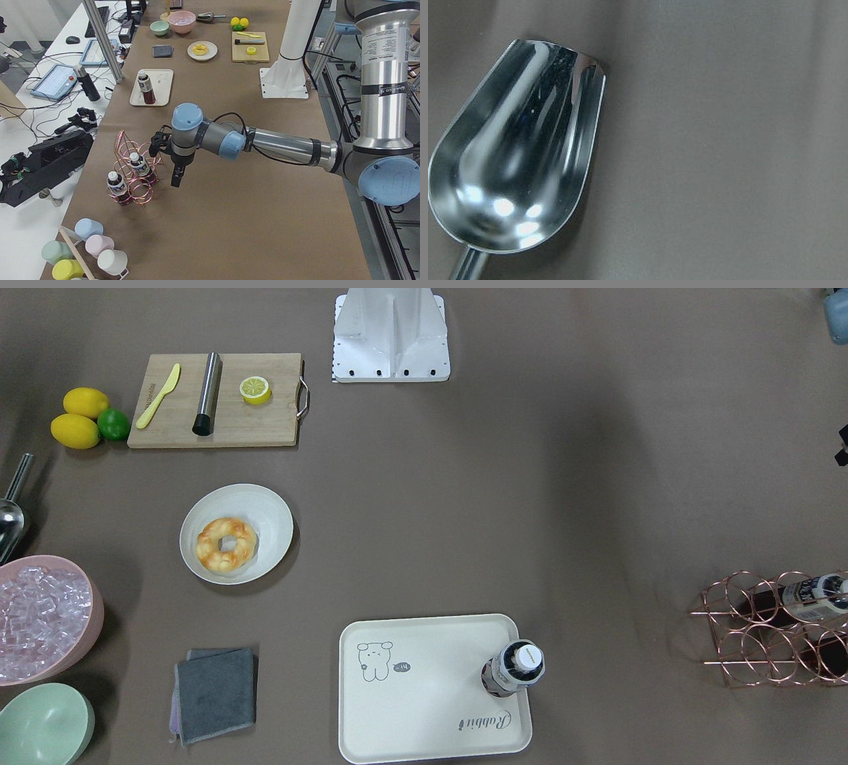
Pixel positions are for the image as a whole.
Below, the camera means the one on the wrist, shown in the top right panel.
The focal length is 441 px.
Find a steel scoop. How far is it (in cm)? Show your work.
Pixel: (517, 153)
Edge pixels: (433, 152), (551, 238)
Size in the image = sqrt((551 - 433)^2 + (238 - 152)^2) = 146 px
True size: about 9.3 cm
Distance = focal length * true size / size in the image = 441 * 9.3 / 146 = 28.1 cm
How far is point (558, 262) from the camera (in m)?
0.315
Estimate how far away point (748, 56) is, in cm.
32.4
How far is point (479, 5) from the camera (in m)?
0.325
